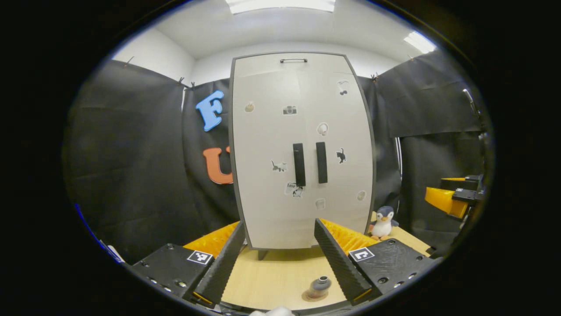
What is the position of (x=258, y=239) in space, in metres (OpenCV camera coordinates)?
(-0.079, 0.340, 0.444)

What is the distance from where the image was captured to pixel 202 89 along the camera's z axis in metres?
0.906

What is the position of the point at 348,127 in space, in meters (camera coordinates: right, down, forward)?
(0.231, -0.122, 0.422)

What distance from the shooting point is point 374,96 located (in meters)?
0.873

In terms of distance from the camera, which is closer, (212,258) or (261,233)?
(212,258)

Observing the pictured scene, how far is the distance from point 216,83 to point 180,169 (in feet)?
2.695

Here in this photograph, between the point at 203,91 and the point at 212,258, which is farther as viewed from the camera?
the point at 203,91

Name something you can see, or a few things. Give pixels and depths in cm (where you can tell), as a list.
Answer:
- round coaster (312, 296)
- bench (280, 274)
- cabinet (302, 149): 42.8 cm
- penguin toy (383, 222): 47.3 cm

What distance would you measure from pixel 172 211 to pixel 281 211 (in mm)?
779

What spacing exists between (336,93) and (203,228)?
1.323m

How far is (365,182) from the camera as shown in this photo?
1.379 feet

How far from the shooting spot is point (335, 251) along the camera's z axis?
7.8 cm

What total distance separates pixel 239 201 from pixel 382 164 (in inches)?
40.53

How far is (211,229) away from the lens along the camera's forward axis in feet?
3.147

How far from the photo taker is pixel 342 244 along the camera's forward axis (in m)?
0.084

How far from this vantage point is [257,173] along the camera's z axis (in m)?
0.438

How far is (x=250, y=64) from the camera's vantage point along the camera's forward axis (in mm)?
444

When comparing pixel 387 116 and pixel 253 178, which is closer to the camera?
pixel 253 178
